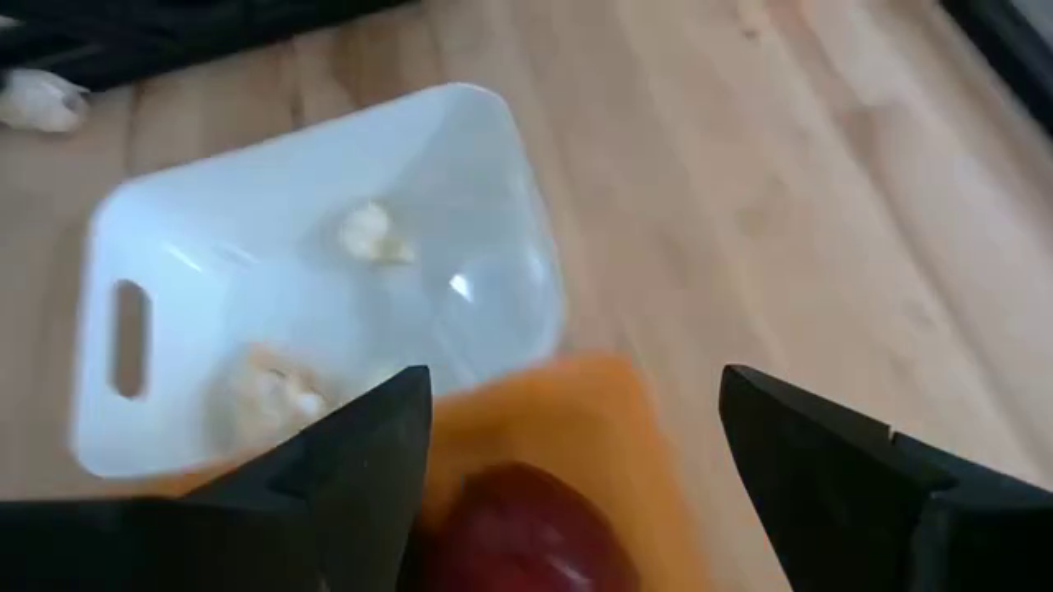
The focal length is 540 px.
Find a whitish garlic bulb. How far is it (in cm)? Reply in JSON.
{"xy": [41, 99], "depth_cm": 35.8}
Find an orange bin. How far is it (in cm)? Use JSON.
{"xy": [561, 418], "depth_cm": 23.3}
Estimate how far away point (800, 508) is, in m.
0.08
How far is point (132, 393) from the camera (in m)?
0.25
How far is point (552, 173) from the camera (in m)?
0.32
